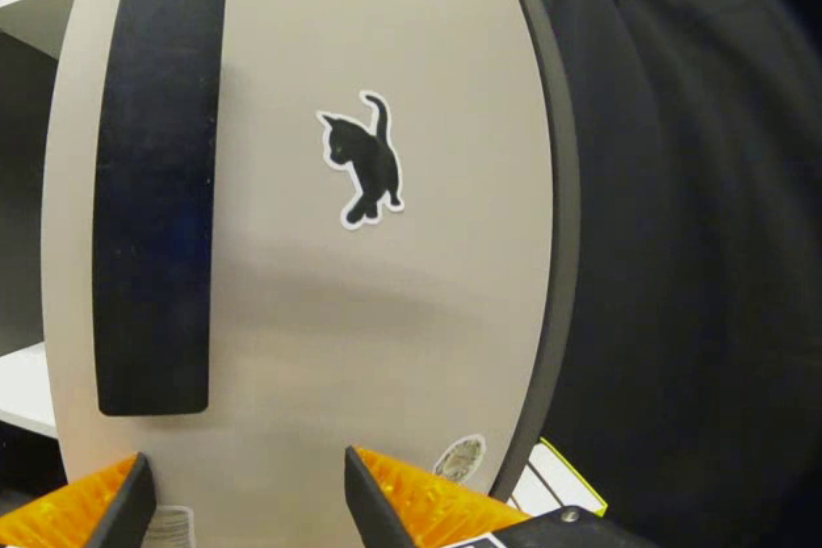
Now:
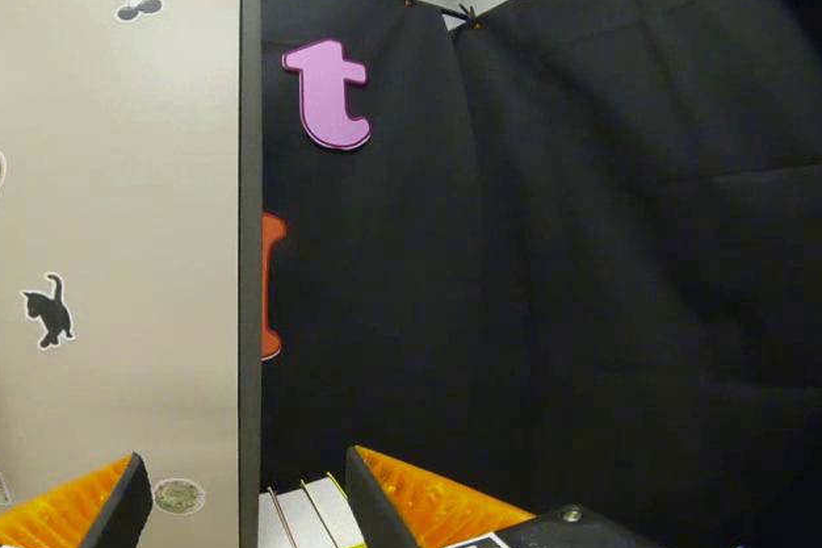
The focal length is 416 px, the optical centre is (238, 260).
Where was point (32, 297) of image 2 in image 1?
[324, 148]
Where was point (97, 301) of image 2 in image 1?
[440, 160]
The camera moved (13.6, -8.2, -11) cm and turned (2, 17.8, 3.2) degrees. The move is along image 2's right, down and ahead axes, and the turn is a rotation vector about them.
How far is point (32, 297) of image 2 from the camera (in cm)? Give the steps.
In image 1: (324, 148)
Lens distortion: too large to triangulate
Estimated depth ≈ 28.8 cm
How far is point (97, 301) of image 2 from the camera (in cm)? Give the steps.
In image 1: (440, 160)
Lens distortion: too large to triangulate
Estimated depth ≈ 29.5 cm
